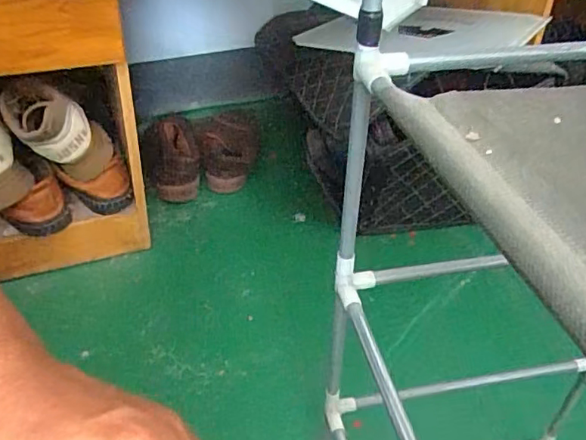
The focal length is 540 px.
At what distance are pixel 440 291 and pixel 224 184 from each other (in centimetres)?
45.3

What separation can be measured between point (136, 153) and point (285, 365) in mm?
400

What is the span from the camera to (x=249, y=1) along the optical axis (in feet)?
3.717

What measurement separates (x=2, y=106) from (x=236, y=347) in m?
0.486

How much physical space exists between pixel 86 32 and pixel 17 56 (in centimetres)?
8.7

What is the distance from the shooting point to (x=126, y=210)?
860 millimetres

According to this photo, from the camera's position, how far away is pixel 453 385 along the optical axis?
531 mm

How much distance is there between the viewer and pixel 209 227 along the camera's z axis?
100.8 cm

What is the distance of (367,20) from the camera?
260mm

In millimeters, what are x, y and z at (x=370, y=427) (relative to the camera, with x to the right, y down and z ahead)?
(92, 251, 696)

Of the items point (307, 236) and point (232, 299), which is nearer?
point (232, 299)

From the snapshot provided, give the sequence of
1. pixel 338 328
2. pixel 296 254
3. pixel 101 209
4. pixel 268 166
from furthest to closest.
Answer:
pixel 268 166, pixel 296 254, pixel 101 209, pixel 338 328

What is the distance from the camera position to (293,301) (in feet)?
2.774

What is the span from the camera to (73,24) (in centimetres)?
61.7

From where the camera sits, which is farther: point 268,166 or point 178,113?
point 178,113

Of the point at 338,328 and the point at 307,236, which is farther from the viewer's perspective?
the point at 307,236

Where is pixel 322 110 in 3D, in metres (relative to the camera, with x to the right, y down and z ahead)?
(0.052, -0.203, 0.981)

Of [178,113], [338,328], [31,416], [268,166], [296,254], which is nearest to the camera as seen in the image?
[31,416]

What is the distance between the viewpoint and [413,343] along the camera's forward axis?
821 millimetres

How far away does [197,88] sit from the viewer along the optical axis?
124.5 cm

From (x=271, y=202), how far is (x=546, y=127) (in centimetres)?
80.7

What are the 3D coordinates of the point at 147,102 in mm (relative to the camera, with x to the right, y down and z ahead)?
(-354, -286, 1261)

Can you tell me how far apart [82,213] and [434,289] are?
0.557 meters
